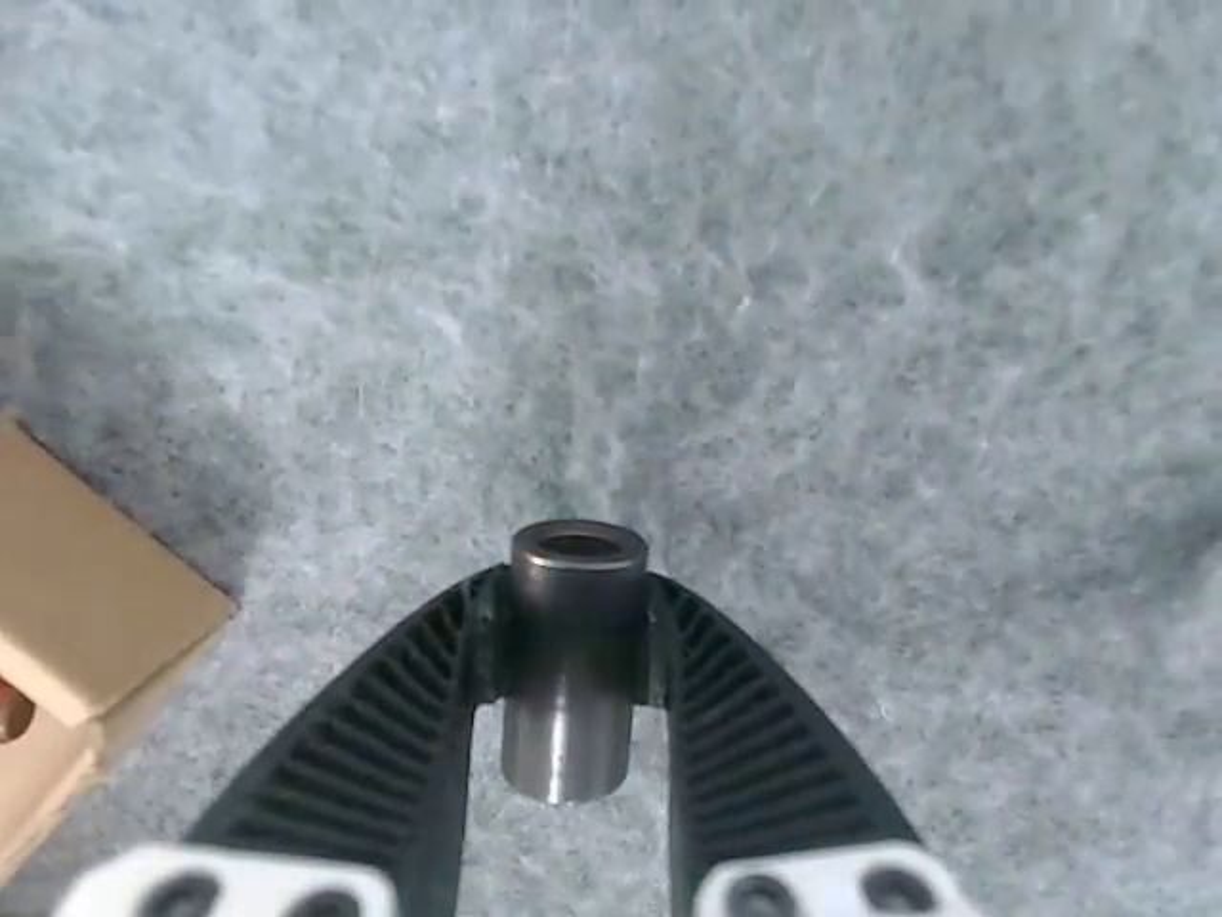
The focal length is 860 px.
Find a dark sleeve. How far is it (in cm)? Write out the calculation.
Position in the image: (575, 660)
Endpoints: (562, 801), (594, 522)
Apparent size = √((594 − 562)² + (801 − 522)²) = 281 px
Real size ≈ 3.9 cm
Depth = focal length × real size / apparent size = 860 × 3.9 / 281 = 11.9 cm
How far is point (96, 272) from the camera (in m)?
0.140
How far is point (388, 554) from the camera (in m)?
0.146
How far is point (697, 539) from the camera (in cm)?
13.9
